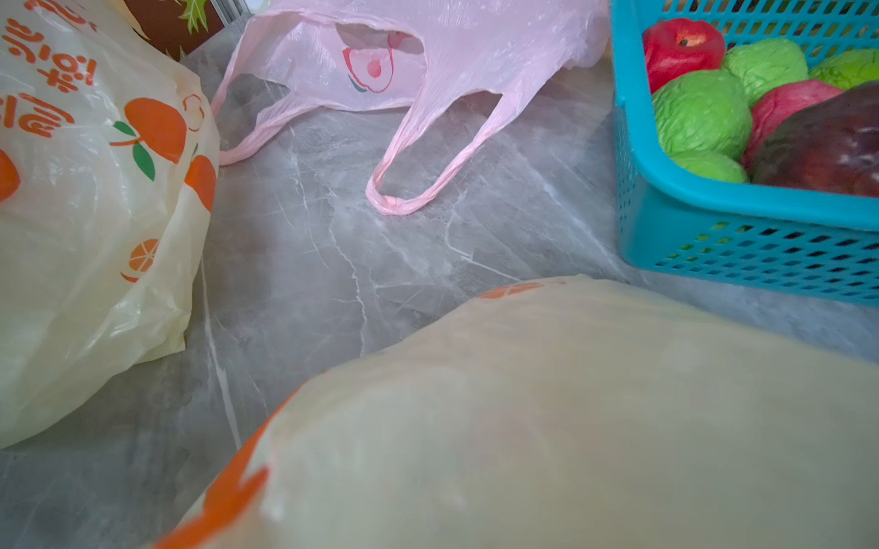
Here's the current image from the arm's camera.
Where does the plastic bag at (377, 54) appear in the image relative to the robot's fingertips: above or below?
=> Above.
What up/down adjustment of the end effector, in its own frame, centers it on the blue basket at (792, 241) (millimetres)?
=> Up 32 millimeters.
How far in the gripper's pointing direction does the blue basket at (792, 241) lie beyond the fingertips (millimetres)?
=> About 84 millimeters.
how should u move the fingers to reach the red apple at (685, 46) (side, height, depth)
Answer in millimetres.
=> Right 192 millimeters; up 129 millimeters; forward 228 millimeters.
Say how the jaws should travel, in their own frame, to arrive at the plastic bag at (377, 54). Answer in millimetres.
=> Left 62 millimeters; up 133 millimeters; forward 299 millimeters.
